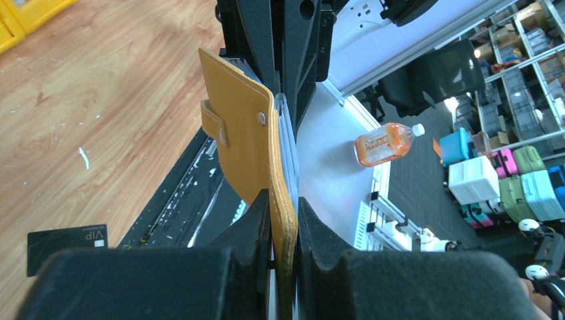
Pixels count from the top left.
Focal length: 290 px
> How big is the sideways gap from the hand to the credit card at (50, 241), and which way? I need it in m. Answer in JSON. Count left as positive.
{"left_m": 0.305}
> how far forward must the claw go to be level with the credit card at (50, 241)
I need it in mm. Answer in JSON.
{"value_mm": 69}
